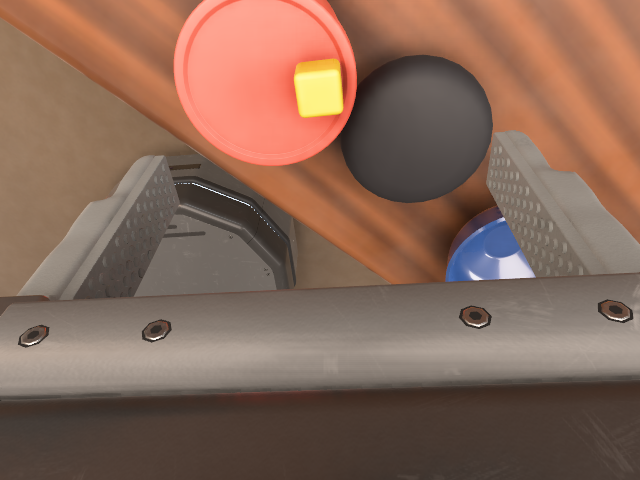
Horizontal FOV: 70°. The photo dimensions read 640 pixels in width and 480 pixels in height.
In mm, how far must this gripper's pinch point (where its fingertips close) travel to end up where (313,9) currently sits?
99

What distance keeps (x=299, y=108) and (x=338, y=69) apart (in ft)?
0.084

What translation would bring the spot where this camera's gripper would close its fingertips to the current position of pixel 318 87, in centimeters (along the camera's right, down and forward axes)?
(-0.3, -4.6, 5.3)

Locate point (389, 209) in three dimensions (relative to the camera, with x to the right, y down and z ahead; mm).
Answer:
(56, -25, 371)

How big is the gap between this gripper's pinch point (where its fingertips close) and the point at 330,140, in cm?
9.8

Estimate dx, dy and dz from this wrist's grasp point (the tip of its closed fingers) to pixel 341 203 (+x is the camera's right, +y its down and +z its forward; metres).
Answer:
(0.015, -0.004, 0.206)

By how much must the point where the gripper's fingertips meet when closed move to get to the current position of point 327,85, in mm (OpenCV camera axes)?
(1, -47, 52)

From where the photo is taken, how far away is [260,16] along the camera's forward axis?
0.721 feet

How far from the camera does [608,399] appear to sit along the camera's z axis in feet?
0.188

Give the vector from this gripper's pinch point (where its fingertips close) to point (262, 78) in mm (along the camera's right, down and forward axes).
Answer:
(-32, -58, 75)

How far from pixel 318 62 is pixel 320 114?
25 millimetres

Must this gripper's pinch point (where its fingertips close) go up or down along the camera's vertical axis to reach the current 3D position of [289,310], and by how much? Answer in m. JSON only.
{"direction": "down", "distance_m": 0.036}

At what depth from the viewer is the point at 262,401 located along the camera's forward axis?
2.42 inches

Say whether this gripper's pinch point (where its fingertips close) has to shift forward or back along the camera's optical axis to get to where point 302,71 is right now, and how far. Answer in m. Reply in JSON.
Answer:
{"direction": "forward", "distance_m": 0.053}

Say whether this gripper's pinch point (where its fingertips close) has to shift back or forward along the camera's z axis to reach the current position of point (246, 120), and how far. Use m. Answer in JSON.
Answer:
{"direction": "forward", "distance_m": 0.089}

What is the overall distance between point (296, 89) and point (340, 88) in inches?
0.82

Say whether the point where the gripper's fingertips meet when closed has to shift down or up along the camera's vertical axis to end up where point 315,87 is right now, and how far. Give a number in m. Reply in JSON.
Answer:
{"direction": "up", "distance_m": 0.046}

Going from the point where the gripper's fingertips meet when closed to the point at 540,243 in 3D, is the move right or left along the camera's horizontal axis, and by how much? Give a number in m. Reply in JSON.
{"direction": "right", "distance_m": 0.054}

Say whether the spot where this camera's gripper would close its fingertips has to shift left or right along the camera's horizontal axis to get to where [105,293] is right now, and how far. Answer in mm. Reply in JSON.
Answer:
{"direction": "left", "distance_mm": 57}

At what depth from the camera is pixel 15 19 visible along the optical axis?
29.2cm
